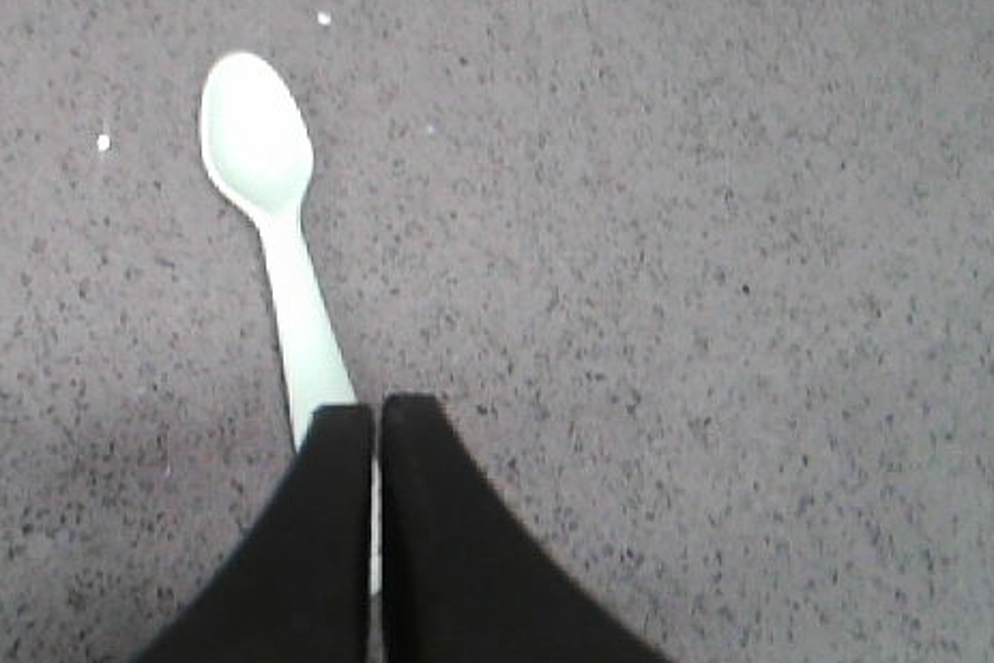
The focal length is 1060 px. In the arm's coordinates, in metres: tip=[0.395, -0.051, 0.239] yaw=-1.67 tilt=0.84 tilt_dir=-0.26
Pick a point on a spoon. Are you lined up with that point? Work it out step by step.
Spoon: at (254, 140)
Going straight down, the gripper lands at: (244, 607)
Error right in the picture ≈ -0.005 m
Error up in the picture ≈ 0.129 m
Picture right, in the arm's axes = (cos(yaw), sin(yaw)) = (cos(-1.67), sin(-1.67)) = (-0.099, -0.995)
Picture up, in the arm's axes = (-sin(yaw), cos(yaw)) = (0.995, -0.099)
Move = error right × picture right + error up × picture up = -0.005 × (-0.099, -0.995) + 0.129 × (0.995, -0.099) = (0.129, -0.008) m
Goal = tip + move = (0.395, -0.051) + (0.129, -0.008) = (0.524, -0.059) m
Distance to move = √(0.129² + (-0.008)²) = 0.129 m
Lined up (within 0.02 m)? 0.129 ≥ 0.02, so no
